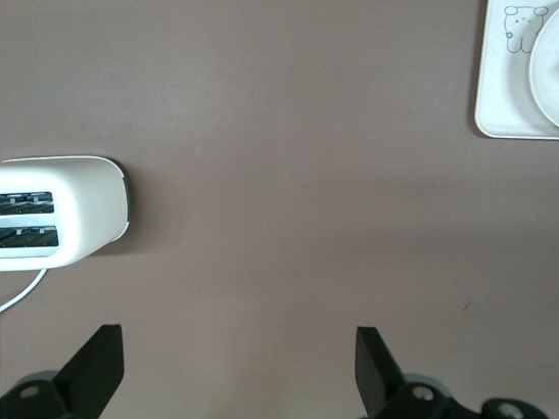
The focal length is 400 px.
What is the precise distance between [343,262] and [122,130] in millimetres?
403

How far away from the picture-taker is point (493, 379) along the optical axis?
676 mm

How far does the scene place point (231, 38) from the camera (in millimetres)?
574

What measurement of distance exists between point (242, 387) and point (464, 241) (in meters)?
0.437

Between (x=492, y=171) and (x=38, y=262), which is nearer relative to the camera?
(x=38, y=262)

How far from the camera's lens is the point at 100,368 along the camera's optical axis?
0.431ft

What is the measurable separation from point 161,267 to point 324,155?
315 mm

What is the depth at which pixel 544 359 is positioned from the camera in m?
0.669

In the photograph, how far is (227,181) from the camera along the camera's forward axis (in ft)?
2.009

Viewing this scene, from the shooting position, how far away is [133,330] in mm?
658

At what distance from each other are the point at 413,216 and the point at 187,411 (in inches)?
19.88

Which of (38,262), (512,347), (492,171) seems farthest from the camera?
(512,347)

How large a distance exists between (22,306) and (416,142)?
0.693 meters

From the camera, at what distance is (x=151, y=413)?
0.686 metres

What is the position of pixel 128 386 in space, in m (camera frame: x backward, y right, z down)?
(-0.677, -0.261, 0.306)

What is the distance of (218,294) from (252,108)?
302mm

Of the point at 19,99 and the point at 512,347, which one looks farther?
the point at 512,347

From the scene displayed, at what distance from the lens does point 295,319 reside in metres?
0.655

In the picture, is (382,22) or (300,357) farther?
(300,357)

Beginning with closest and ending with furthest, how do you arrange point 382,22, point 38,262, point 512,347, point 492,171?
point 38,262 < point 382,22 < point 492,171 < point 512,347

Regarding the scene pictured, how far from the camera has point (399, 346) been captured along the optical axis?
66.4 centimetres

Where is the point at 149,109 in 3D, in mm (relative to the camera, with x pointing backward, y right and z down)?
(-592, -198, -152)

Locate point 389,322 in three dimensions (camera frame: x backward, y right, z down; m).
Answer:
(-0.656, 0.179, 0.184)
